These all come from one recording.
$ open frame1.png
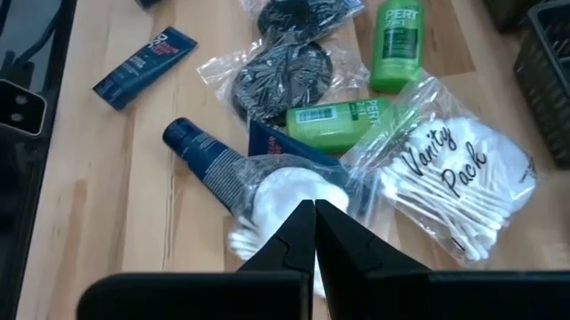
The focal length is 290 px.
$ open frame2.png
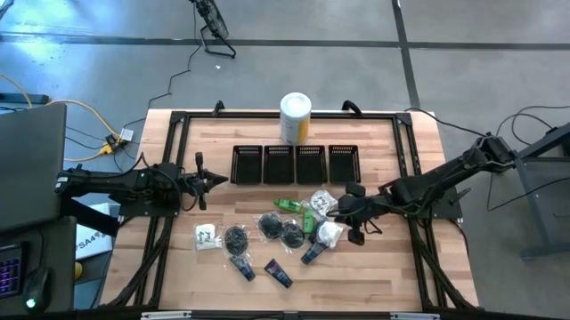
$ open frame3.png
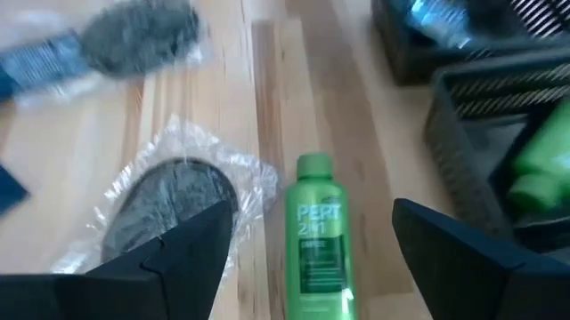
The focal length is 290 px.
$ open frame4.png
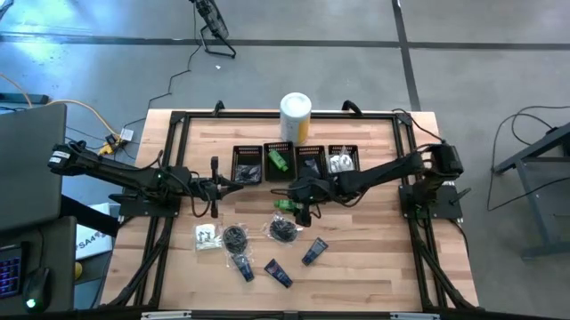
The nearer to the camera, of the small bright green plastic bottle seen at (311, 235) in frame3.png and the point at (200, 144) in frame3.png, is the small bright green plastic bottle seen at (311, 235) in frame3.png.
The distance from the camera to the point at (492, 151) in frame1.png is 7.5 inches.
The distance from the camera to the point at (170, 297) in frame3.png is 2.4 inches.
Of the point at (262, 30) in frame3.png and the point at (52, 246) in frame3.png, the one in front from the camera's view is the point at (52, 246) in frame3.png.
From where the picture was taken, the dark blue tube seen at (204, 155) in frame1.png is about 9.0 inches away.
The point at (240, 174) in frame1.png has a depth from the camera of 8.3 inches.
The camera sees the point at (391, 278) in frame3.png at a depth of 6.9 inches.
